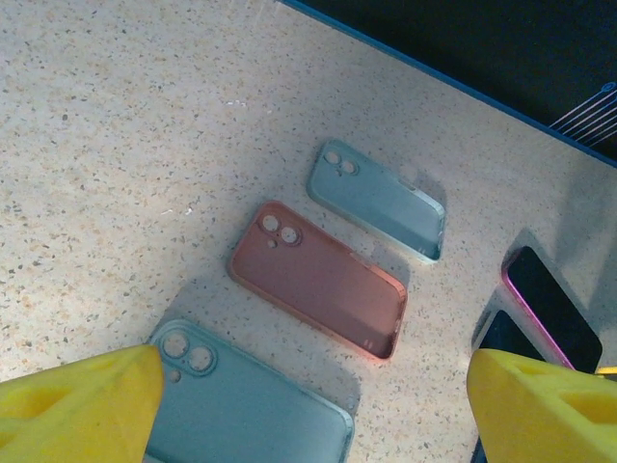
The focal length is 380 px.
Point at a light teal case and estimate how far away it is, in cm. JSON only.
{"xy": [376, 201], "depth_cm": 36.5}
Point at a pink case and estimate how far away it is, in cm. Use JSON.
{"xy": [318, 280], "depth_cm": 30.3}
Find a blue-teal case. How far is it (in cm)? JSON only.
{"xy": [251, 405], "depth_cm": 24.0}
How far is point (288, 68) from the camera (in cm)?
39.3
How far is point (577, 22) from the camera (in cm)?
48.6
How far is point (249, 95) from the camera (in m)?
0.35
